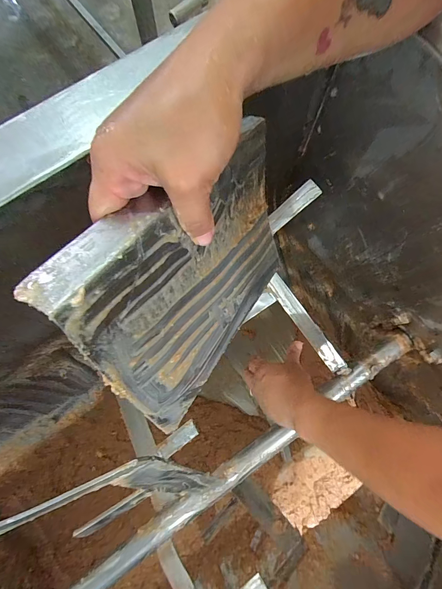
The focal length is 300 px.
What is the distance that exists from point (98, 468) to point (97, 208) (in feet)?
2.228

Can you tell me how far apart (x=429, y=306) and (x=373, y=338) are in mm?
196

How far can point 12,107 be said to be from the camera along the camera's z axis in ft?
4.365

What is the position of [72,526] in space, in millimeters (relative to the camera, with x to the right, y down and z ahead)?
(-326, 510, 658)

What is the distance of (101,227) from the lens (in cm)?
16.9

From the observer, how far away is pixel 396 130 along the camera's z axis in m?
0.287

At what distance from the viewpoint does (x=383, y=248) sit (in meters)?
0.400

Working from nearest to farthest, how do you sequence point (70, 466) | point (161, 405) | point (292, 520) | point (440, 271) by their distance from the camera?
1. point (161, 405)
2. point (440, 271)
3. point (70, 466)
4. point (292, 520)

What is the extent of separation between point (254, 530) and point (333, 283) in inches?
21.71

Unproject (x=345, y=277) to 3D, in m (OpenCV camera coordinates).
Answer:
(0.217, -0.030, 0.528)

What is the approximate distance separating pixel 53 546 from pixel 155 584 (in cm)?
23.9

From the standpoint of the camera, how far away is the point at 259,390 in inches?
16.08

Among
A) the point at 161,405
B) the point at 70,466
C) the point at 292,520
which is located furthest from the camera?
the point at 292,520

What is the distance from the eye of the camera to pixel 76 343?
0.493ft

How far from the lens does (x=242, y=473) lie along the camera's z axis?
425mm

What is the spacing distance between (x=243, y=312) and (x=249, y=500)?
0.390m

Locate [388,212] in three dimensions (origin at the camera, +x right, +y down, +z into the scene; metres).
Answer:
(0.195, -0.095, 0.354)

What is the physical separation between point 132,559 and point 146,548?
21mm

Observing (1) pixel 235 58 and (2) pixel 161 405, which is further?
(2) pixel 161 405

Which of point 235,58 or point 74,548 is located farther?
point 74,548

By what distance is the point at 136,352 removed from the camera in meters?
0.196

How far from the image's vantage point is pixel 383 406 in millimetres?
667

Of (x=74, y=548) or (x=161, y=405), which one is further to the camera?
(x=74, y=548)
